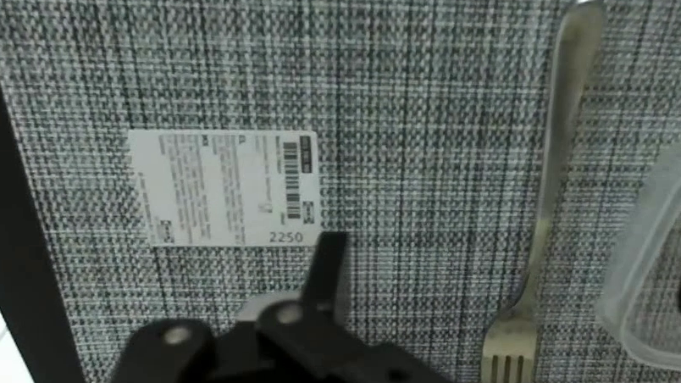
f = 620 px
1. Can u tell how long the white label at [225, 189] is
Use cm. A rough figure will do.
approx. 6 cm
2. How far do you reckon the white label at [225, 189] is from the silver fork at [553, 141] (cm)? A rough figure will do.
approx. 11 cm
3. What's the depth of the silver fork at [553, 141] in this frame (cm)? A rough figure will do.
approx. 20 cm
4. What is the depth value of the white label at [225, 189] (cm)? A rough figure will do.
approx. 21 cm
